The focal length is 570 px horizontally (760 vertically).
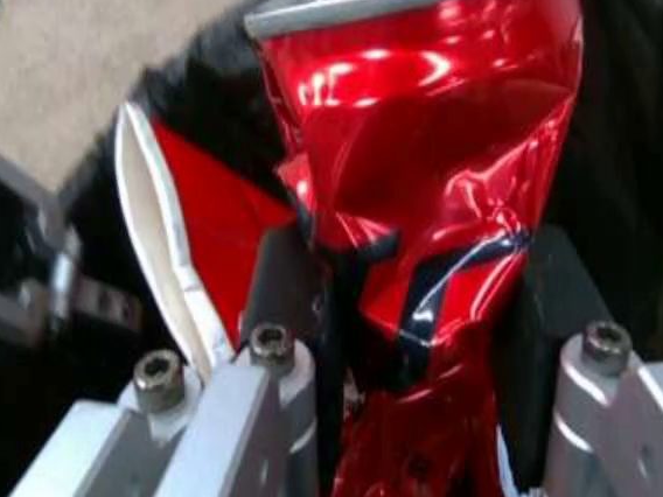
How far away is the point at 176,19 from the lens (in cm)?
111.1

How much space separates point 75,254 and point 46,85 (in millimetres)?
886

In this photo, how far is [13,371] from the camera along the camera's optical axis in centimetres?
20.2

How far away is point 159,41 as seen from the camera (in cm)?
106.1

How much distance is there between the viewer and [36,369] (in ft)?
0.692

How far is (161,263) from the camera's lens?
177 millimetres

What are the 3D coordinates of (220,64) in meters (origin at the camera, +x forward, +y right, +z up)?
(0.225, -0.044, 0.054)

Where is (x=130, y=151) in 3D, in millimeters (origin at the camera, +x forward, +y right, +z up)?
(193, -67, 24)

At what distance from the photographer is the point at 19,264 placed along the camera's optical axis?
0.190 meters

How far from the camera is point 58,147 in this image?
2.943ft

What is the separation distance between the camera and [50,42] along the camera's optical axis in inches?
41.54

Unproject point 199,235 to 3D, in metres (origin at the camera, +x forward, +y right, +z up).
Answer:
(0.185, -0.042, 0.003)

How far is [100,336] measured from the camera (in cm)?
23.1
